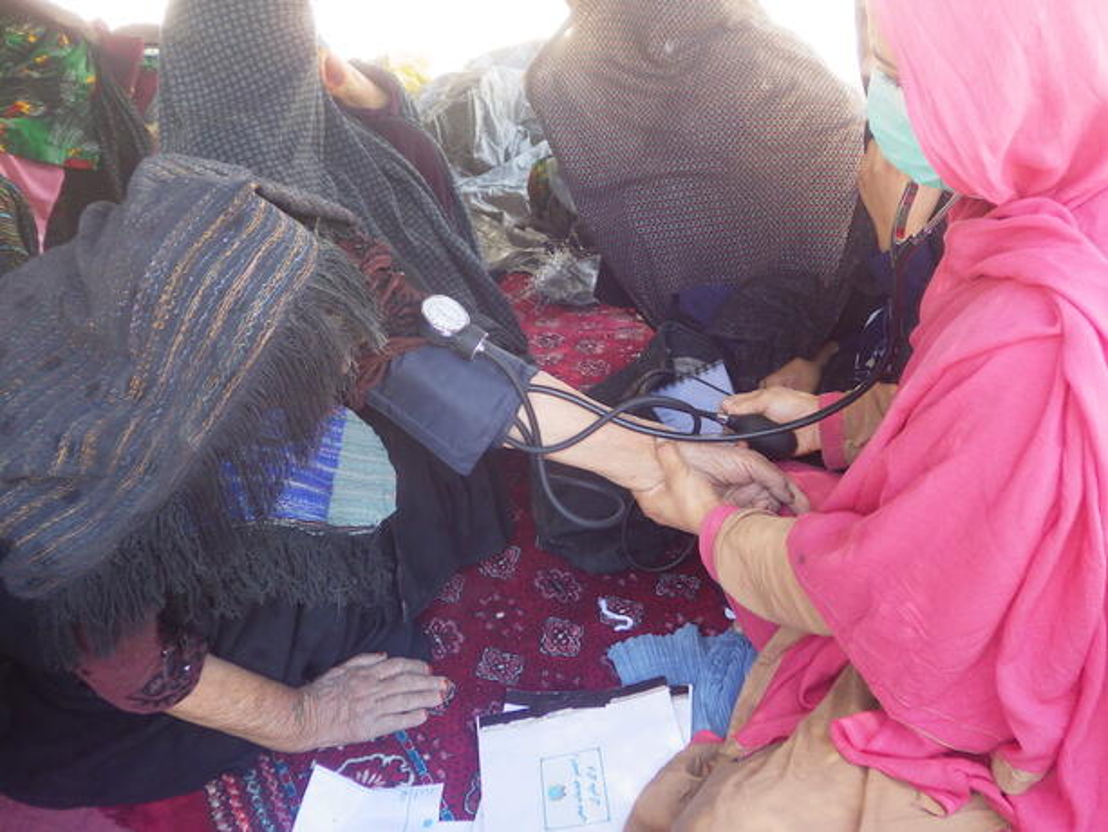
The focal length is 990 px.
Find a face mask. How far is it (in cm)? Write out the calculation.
Position in the image: (897, 131)
Endpoints: (870, 75), (929, 187)
Span in pixels = √((929 - 870)² + (187 - 75)²) = 127 px
Real span ≈ 13.7 cm
Depth = focal length × real span / span in pixels = 990 × 13.7 / 127 = 106.8 cm
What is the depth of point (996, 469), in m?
0.880
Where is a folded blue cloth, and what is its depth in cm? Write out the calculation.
Position in the image: (691, 668)
Endpoints: (611, 646), (741, 684)
Span in pixels = √((741 - 611)² + (684 - 646)²) = 135 px
Real span ≈ 18.9 cm
Depth = focal length × real span / span in pixels = 990 × 18.9 / 135 = 138.6 cm
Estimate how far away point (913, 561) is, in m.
0.937
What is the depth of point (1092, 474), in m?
0.841
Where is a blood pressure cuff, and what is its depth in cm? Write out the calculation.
Position in the image: (450, 402)
Endpoints: (371, 389), (517, 411)
Span in pixels = √((517 - 371)² + (411 - 389)²) = 148 px
Real span ≈ 17.5 cm
Depth = focal length × real span / span in pixels = 990 × 17.5 / 148 = 117.1 cm
